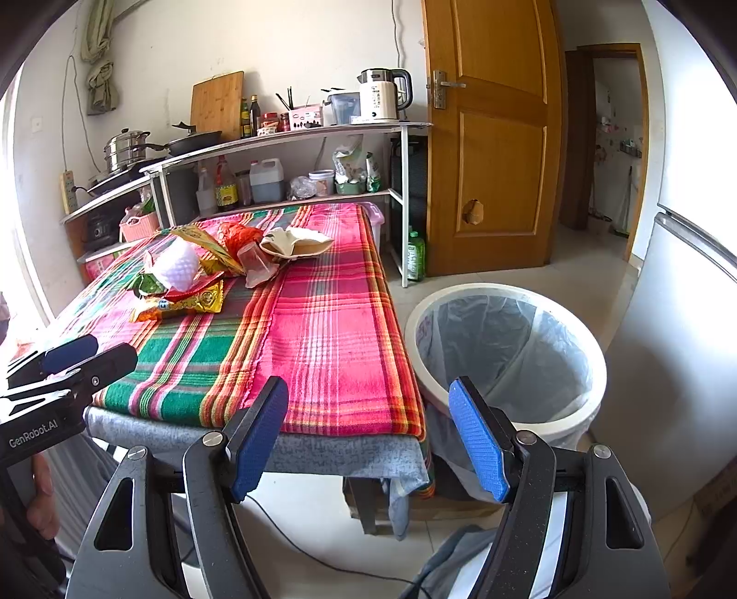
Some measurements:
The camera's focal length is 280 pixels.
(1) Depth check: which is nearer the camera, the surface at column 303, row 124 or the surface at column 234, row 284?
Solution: the surface at column 234, row 284
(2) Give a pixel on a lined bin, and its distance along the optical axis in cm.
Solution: column 507, row 360, 38.9 centimeters
